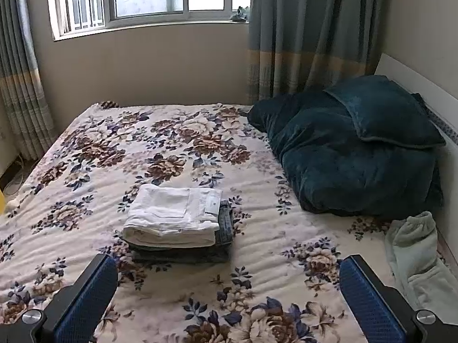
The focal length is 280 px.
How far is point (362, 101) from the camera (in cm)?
111.5
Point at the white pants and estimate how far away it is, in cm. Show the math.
Location: (175, 217)
Endpoints: (128, 214), (218, 220)
Size in the image = √((218 - 128)² + (220 - 214)²) = 90 px
Real size ≈ 27.2 cm
Distance = focal length · real size / size in the image = 280 · 27.2 / 90 = 84.6 cm
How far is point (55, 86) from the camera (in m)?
1.99
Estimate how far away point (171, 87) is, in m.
1.97
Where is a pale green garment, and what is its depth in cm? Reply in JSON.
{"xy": [417, 260], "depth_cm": 80.6}
